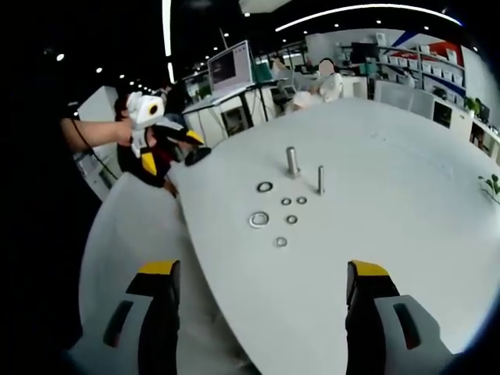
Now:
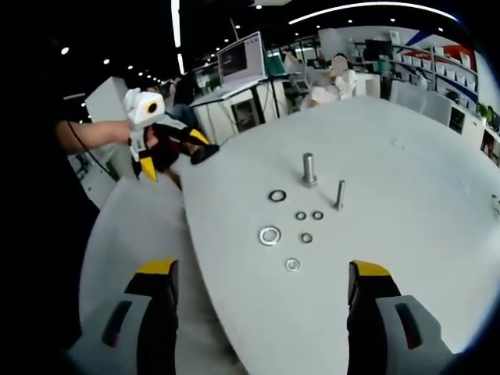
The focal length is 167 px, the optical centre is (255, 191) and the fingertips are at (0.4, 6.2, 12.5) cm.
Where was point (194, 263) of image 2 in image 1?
[193, 259]
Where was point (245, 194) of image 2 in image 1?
[236, 187]
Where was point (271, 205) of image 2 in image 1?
[260, 194]
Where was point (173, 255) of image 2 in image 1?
[173, 254]
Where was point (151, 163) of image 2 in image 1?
[151, 158]
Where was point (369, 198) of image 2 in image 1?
[349, 184]
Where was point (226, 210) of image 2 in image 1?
[219, 202]
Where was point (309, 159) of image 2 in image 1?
[292, 152]
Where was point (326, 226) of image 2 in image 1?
[309, 209]
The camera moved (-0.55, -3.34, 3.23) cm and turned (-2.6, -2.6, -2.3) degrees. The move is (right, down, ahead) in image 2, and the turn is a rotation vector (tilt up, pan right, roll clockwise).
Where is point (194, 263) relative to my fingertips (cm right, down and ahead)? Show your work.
Match in image 1: (193, 259)
Lens distortion: too large to triangulate
Estimated depth ≈ 25.7 cm
Right of the camera ≈ -10.7 cm
Down from the camera ≈ 12.6 cm
From the fingertips = (right, down, depth) − fingertips = (-10.7, 12.6, 25.7) − (0.4, 6.2, 12.5) = (-11.1, 6.4, 13.2) cm
Between the fingers? no
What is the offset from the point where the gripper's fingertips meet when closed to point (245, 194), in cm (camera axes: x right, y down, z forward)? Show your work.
Match in image 1: (236, 187)
Lens distortion: small
Corrected for the turn = (236, 187) rotated by (2.6, 2.6, 2.3) degrees = (244, 179)
Shift in y = 179 − 194 = -15 px
Pixels from centre = 179 − 191 = -12 px
Depth = (focal length × move down − pixels from centre × move ahead) / shift = (167 × (-3.34) − (-12) × 3.23) / (-15) = (-557.78 − (-38.76)) / (-15) = -519.02 / (-15) = 34.6 cm
Right of the camera ≈ -2.1 cm
Down from the camera ≈ 0.8 cm
From the fingertips = (right, down, depth) − fingertips = (-2.1, 0.8, 34.6) − (0.4, 6.2, 12.5) = (-2.5, -5.4, 22.1) cm
Between the fingers? no
